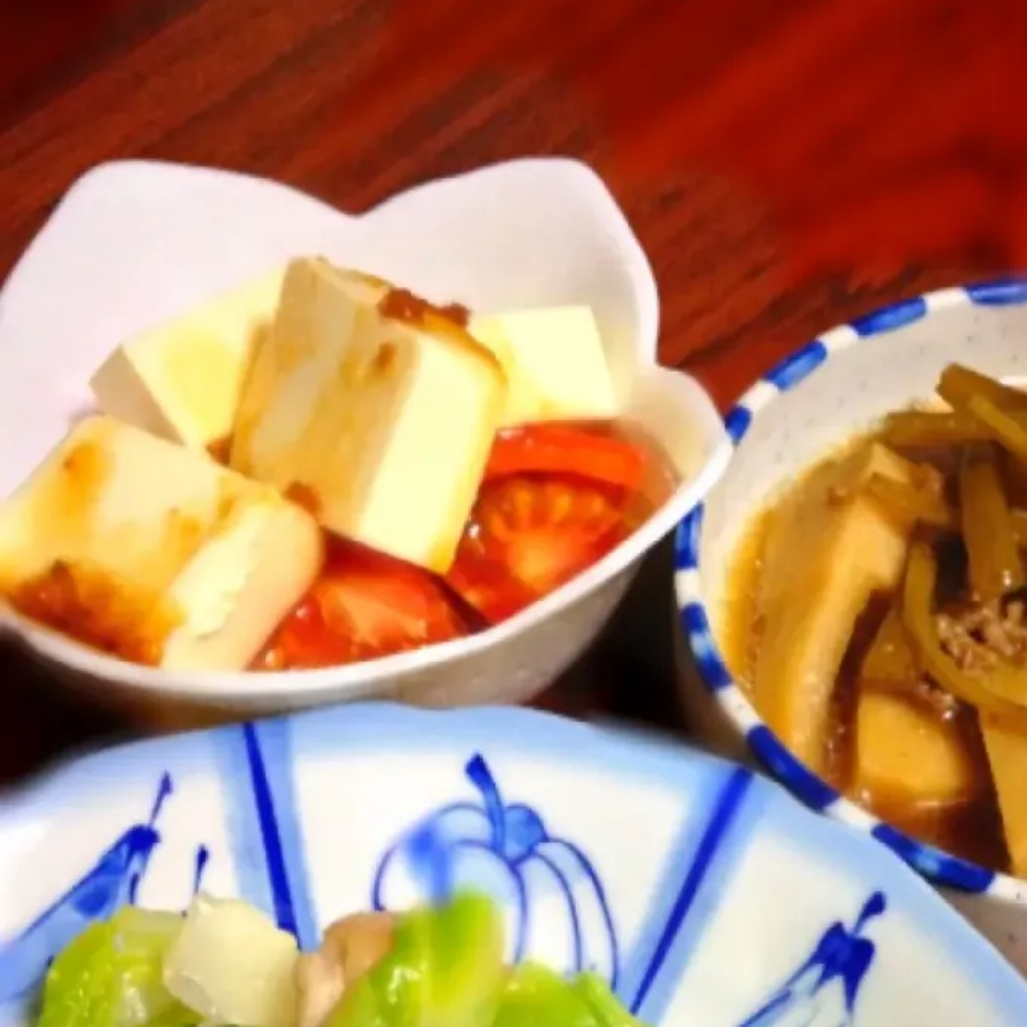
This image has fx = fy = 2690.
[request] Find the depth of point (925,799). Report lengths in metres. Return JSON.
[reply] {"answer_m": 0.370}
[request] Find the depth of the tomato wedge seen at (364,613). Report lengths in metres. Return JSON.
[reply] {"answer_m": 0.386}
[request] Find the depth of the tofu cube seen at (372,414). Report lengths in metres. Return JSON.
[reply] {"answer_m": 0.380}
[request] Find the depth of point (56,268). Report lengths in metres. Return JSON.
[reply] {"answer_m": 0.412}
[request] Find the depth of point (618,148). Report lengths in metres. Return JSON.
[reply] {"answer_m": 0.511}
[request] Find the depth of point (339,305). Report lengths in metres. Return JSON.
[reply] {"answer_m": 0.387}
